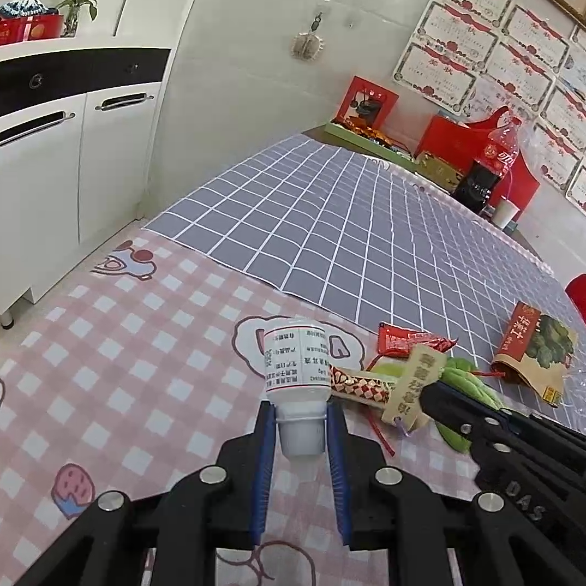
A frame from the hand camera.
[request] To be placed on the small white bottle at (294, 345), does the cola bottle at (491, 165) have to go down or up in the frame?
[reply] down
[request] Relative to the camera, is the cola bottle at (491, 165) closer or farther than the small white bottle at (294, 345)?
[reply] farther
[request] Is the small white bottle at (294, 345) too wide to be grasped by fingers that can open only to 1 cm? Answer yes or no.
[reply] yes
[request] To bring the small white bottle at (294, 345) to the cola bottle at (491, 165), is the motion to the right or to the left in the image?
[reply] right
